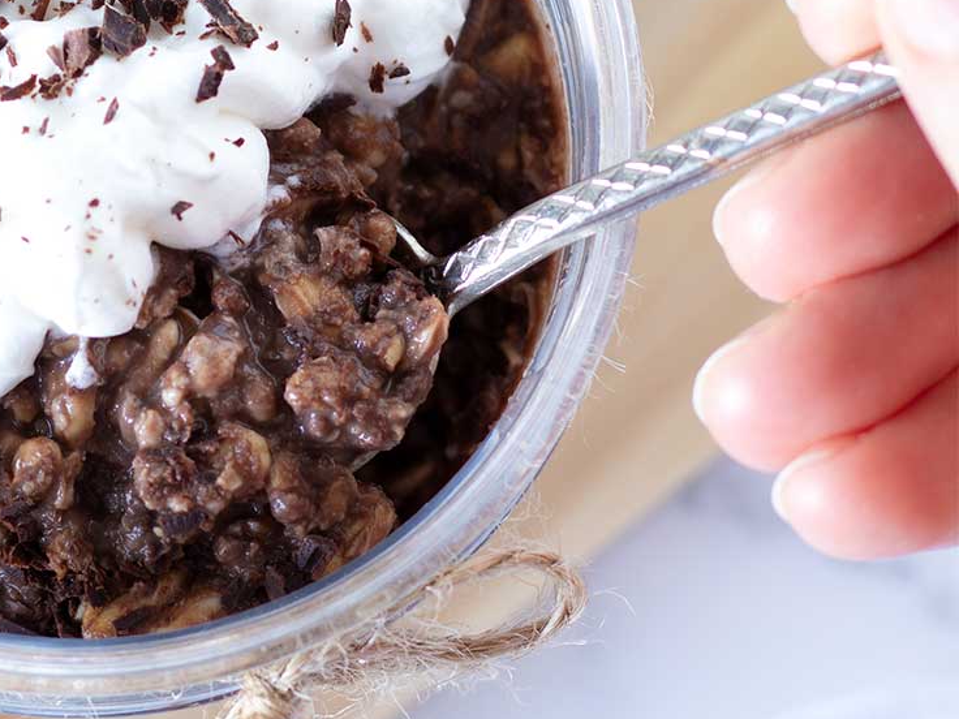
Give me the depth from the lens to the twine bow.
0.248 meters
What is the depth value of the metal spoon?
0.250 meters
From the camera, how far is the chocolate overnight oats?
0.248 meters
